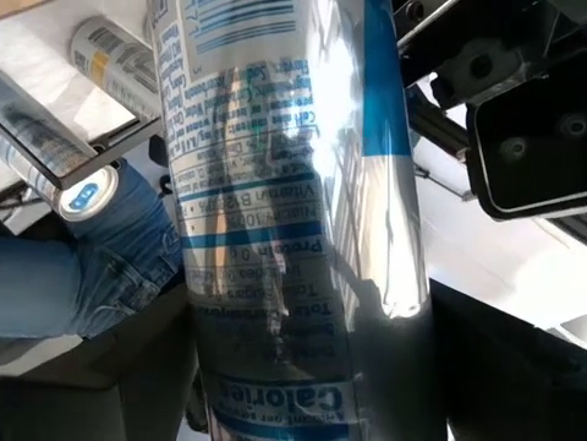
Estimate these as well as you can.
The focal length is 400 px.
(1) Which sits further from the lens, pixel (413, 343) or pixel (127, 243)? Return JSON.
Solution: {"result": "pixel (127, 243)"}
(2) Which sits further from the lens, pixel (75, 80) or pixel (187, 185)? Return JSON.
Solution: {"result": "pixel (75, 80)"}
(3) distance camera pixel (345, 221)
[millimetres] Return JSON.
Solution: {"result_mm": 76}
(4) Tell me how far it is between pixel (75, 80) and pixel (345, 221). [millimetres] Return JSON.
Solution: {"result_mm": 398}
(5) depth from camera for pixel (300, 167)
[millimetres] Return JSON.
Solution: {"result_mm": 75}
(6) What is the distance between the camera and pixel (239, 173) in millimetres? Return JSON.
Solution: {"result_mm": 76}
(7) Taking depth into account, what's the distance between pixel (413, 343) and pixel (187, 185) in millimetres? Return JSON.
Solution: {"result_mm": 56}
